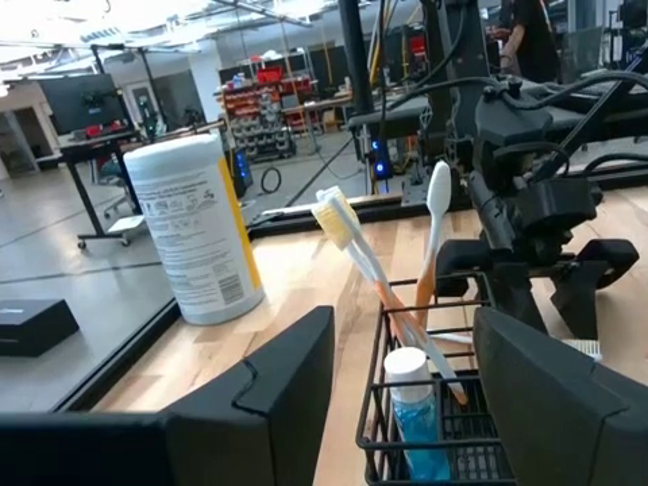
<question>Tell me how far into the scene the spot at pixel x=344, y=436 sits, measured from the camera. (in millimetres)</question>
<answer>~330 mm.</answer>
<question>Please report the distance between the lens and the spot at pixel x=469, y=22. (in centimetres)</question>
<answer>~38.1 cm.</answer>
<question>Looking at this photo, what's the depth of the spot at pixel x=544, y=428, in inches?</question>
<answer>~2.7 in.</answer>
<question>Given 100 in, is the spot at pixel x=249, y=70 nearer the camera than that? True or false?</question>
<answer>False.</answer>
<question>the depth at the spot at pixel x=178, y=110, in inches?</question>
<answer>~181.9 in.</answer>
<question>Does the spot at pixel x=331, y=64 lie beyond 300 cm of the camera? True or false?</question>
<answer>True.</answer>
